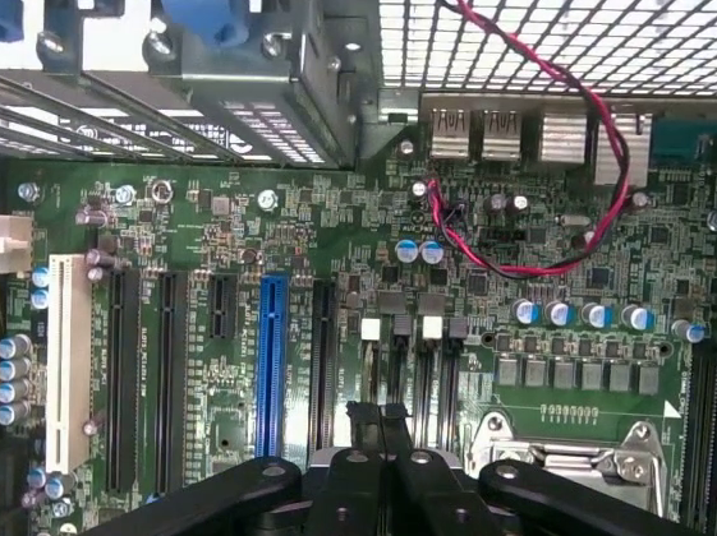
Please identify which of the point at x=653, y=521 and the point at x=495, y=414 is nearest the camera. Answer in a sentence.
The nearer one is the point at x=653, y=521.
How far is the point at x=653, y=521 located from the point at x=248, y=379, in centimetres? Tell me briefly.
approx 15.2 centimetres
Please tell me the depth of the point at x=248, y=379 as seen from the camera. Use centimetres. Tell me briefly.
Maybe 20.3 centimetres.
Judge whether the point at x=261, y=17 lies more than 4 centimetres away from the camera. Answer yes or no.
Yes
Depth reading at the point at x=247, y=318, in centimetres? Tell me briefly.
Somewhere near 20.2 centimetres.
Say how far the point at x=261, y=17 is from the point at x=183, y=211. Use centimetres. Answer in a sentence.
It's about 12.8 centimetres.
